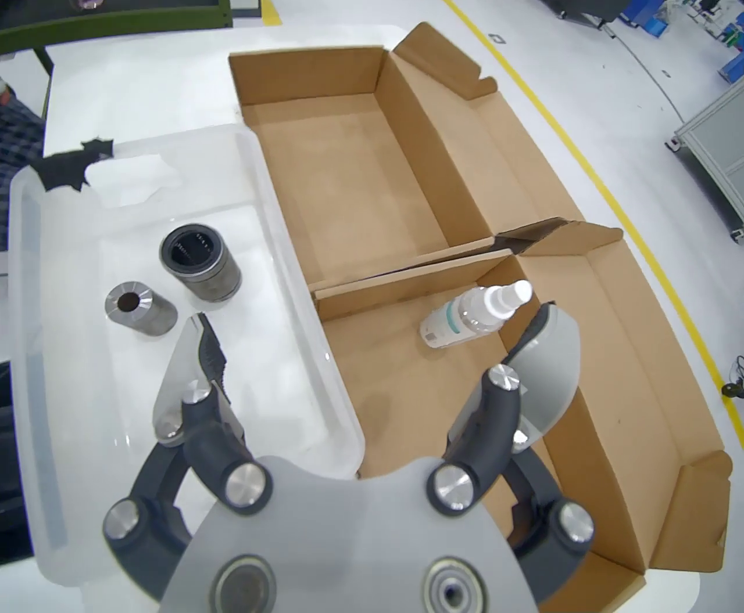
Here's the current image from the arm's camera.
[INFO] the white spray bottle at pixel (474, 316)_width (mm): 40
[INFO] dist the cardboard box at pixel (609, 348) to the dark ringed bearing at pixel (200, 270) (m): 0.447
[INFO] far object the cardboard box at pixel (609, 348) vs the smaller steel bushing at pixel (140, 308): cardboard box
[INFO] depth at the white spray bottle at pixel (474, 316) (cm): 21.7
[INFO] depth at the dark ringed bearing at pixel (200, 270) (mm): 225
